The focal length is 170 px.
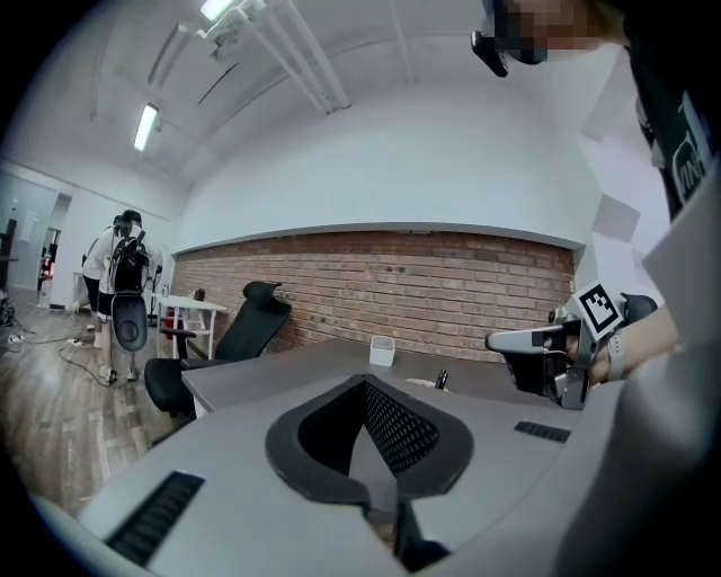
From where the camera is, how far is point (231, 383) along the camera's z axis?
1.022 feet

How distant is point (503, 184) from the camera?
68.7 cm

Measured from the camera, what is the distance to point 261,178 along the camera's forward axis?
55.70 inches

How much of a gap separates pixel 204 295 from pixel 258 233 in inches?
44.31

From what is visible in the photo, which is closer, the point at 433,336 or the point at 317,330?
the point at 433,336

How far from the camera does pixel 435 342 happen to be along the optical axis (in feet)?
2.81

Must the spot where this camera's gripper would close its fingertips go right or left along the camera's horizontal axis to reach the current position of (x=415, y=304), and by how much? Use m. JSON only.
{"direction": "right", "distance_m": 0.294}

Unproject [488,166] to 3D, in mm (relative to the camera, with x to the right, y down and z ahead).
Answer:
(736, -706, 721)

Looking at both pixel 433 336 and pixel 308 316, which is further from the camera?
pixel 308 316

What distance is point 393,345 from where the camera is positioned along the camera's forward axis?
691 mm

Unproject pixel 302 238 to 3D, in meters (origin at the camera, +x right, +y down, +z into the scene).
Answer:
(-0.458, -0.388, 1.260)

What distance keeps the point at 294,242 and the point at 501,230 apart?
1385 millimetres

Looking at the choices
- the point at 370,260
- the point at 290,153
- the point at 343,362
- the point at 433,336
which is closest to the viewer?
the point at 343,362

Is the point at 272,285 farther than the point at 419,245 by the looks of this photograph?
Yes

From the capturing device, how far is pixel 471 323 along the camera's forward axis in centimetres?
80.6

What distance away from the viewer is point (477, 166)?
74.5 centimetres

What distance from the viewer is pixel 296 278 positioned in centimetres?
122.7

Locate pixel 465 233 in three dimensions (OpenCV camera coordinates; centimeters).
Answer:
(60.4, -31.3, 86.8)

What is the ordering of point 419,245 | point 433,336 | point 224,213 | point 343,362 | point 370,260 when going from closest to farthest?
1. point 343,362
2. point 433,336
3. point 419,245
4. point 370,260
5. point 224,213

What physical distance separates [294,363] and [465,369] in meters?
0.70

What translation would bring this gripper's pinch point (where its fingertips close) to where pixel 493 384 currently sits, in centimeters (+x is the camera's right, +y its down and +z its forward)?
(45.9, 28.8, 35.0)

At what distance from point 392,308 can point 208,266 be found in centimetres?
239.7

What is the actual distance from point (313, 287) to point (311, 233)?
42.0 centimetres

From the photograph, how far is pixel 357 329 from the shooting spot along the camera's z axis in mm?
1016

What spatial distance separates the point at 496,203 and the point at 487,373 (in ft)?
2.73

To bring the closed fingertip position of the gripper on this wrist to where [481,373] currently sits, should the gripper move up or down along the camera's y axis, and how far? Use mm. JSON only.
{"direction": "down", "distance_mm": 303}

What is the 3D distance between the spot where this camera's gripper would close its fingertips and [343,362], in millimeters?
571
